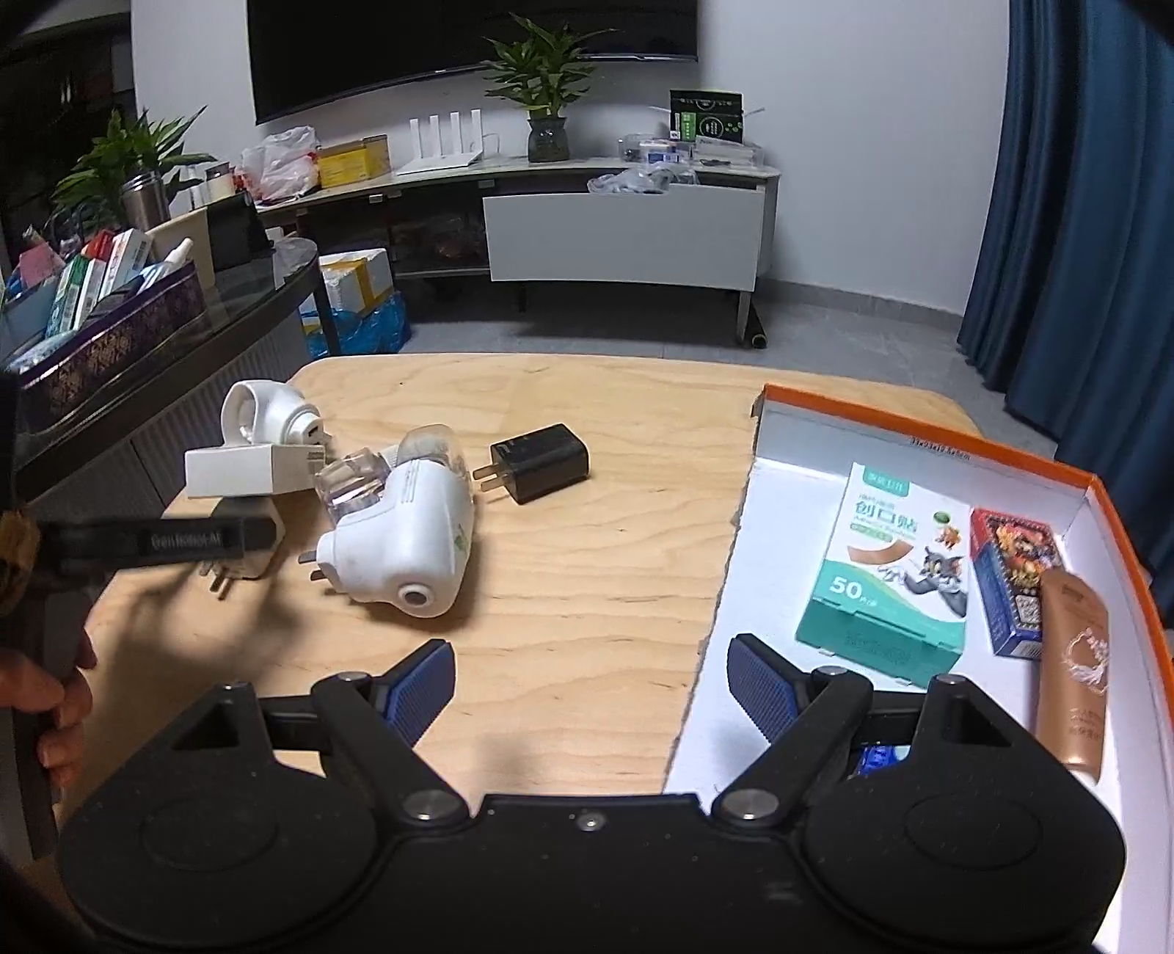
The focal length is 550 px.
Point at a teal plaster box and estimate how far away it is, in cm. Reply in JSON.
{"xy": [894, 557], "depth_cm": 21.3}
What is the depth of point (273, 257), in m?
0.611
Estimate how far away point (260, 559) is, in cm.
24.5
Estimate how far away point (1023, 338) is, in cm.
107.9
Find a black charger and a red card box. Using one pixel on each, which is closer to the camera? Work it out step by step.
Black charger: at (539, 461), depth ≈ 29.4 cm
Red card box: at (1015, 579), depth ≈ 21.2 cm
Compare the depths: 21.2 < 29.4
Answer: red card box
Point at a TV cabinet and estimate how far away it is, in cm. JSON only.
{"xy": [624, 235], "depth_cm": 107.4}
